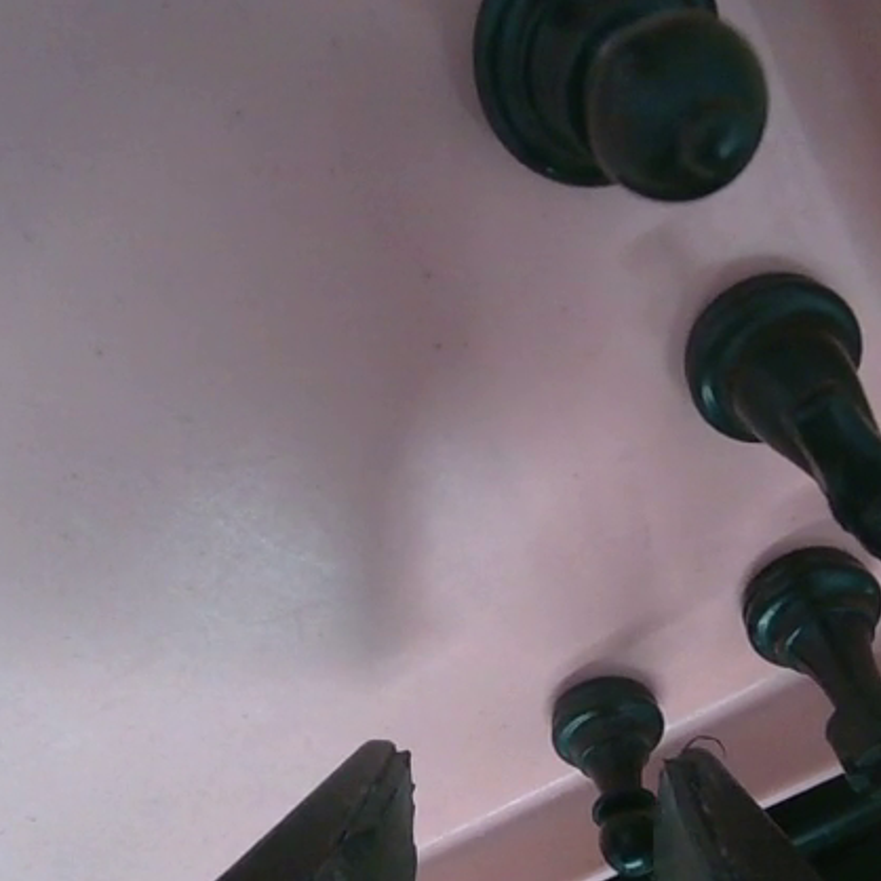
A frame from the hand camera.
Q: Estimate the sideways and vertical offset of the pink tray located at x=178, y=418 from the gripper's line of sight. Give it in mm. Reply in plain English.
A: Needs 38 mm to the left and 43 mm up to point at the pink tray located at x=178, y=418.
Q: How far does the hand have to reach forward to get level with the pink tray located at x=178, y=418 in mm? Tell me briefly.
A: 8 mm or so.
